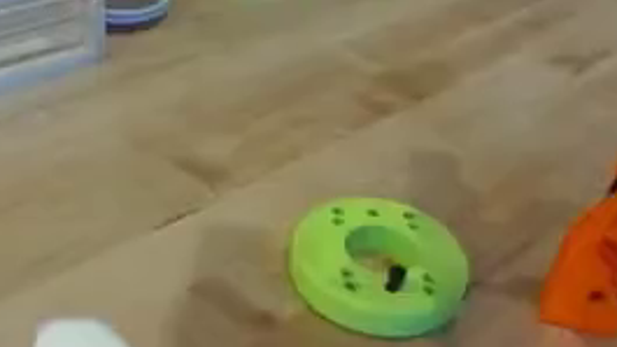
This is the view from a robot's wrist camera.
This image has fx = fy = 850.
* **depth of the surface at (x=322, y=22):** 67.7 cm.
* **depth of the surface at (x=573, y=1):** 78.0 cm.
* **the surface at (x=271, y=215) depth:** 46.4 cm.
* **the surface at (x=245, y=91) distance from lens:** 57.1 cm.
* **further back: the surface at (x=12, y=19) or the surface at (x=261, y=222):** The surface at (x=12, y=19).
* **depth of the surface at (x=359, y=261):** 43.4 cm.
